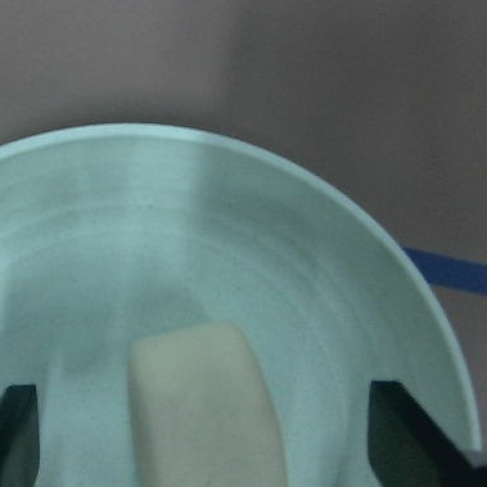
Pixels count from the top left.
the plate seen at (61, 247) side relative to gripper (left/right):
left
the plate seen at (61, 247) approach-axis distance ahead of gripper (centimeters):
2
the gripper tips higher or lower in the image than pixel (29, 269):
lower
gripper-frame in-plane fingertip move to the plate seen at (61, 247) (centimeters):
left: 4, up: 4
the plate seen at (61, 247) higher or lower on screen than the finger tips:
higher
